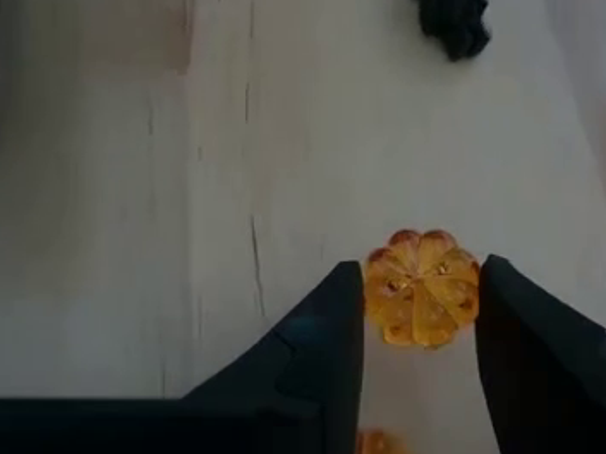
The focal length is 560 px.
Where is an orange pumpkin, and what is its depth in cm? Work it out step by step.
Position in the image: (421, 270)
Endpoints: (421, 234), (421, 344)
Size in the image = 344 − 234 = 110 px
Real size ≈ 1.9 cm
Distance from the camera = focal length × real size ÷ size in the image = 560 × 1.9 ÷ 110 = 9.7 cm
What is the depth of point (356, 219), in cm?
13.2
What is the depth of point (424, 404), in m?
0.118
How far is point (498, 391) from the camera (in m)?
0.087
